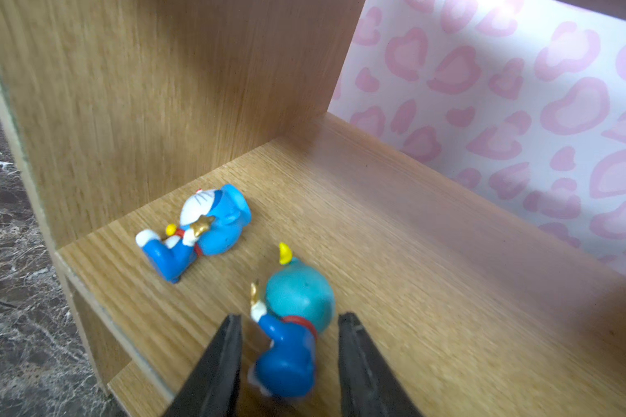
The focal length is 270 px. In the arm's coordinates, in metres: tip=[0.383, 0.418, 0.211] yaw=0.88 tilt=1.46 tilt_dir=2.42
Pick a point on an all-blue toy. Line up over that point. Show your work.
All-blue toy: at (296, 315)
Where the gripper would land: (290, 329)
Gap right in the picture: about 0.001 m
Gap up in the picture: about 0.003 m
Picture right, in the arm's axes = (cos(yaw), sin(yaw)) = (cos(0.88), sin(0.88)) = (0.637, 0.771)
Picture up, in the arm's axes = (-sin(yaw), cos(yaw)) = (-0.771, 0.637)
Move = gap right * picture right + gap up * picture up = 0.001 * (0.637, 0.771) + 0.003 * (-0.771, 0.637) = (-0.002, 0.003) m
Goal = tip + move = (0.383, 0.418) + (-0.002, 0.003) = (0.381, 0.421) m
Length of the move = sqrt((-0.002)^2 + 0.003^2) = 0.004 m
Lined up before the move (within 0.02 m)? 0.004 < 0.02, so yes
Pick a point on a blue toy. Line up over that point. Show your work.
Blue toy: at (216, 211)
Where the gripper would land: (290, 329)
Gap right in the picture: about -0.035 m
Gap up in the picture: about 0.039 m
Picture right, in the arm's axes = (cos(yaw), sin(yaw)) = (cos(0.88), sin(0.88)) = (0.637, 0.771)
Picture up, in the arm's axes = (-sin(yaw), cos(yaw)) = (-0.771, 0.637)
Move = gap right * picture right + gap up * picture up = -0.035 * (0.637, 0.771) + 0.039 * (-0.771, 0.637) = (-0.052, -0.002) m
Goal = tip + move = (0.383, 0.418) + (-0.052, -0.002) = (0.331, 0.416) m
Length of the move = sqrt((-0.052)^2 + (-0.002)^2) = 0.052 m
Lined up before the move (within 0.02 m)? 0.052 >= 0.02, so no
